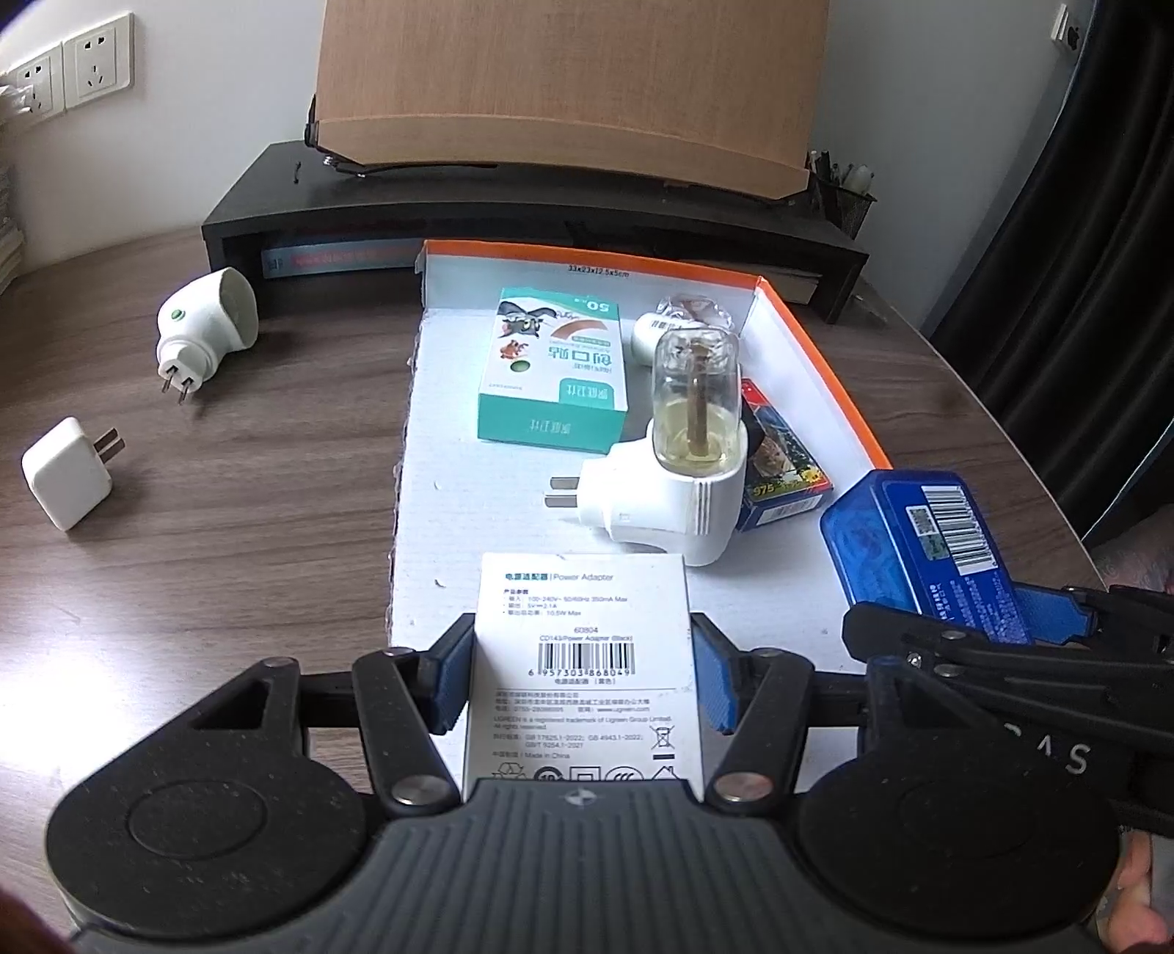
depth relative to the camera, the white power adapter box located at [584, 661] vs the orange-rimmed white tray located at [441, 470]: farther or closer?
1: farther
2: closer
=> 2: closer
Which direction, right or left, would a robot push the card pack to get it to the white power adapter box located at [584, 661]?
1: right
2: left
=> 2: left
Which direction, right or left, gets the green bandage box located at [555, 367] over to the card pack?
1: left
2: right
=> 2: right
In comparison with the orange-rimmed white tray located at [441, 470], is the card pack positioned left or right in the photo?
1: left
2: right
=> 2: right
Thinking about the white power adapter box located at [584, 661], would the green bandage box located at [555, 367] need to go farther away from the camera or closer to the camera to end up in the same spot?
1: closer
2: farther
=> 1: closer
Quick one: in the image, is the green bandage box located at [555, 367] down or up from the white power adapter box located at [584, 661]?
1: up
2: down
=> 1: up
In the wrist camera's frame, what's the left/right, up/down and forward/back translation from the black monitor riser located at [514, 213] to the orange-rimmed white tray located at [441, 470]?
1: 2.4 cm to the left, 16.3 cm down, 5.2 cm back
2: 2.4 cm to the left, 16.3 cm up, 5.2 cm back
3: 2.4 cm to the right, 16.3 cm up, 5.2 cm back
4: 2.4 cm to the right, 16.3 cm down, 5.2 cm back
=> 1: 2.4 cm to the left, 16.3 cm down, 5.2 cm back
